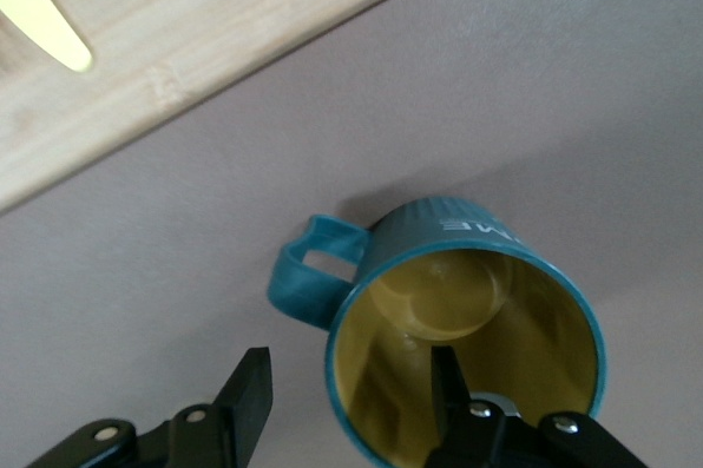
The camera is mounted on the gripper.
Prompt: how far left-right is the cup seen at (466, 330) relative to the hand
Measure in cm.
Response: right by 5.2

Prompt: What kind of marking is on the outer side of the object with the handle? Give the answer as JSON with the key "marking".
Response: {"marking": "white lettering"}

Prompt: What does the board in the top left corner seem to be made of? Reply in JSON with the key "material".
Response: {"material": "wood"}

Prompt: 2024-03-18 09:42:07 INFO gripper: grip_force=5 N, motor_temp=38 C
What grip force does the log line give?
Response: 5 N

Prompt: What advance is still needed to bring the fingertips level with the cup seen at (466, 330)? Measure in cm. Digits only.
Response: 5.3

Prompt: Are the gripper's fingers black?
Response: Yes, the gripper's fingers are black.

